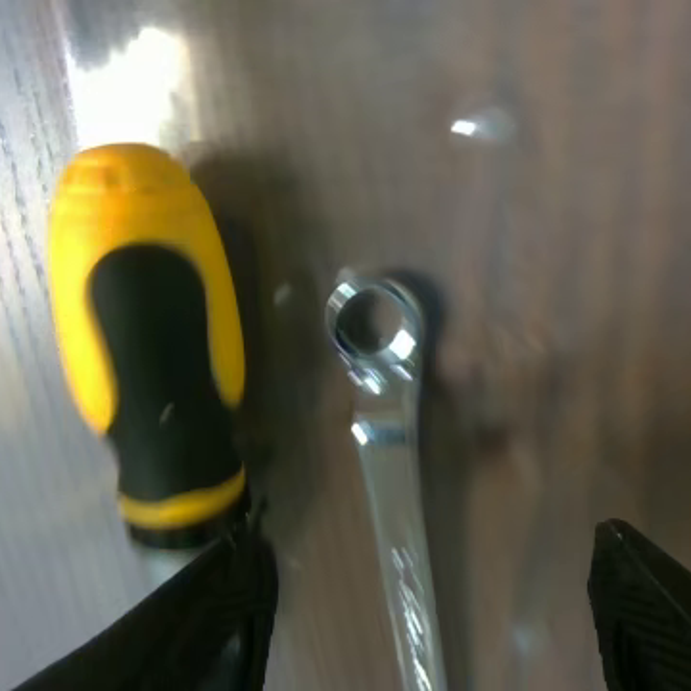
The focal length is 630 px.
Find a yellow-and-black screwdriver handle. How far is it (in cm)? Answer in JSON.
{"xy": [139, 271], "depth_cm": 10.0}
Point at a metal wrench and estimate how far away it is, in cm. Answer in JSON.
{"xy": [382, 356], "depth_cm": 13.7}
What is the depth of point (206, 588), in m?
0.071
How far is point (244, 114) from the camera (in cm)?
12.5
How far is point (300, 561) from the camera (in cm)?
15.3
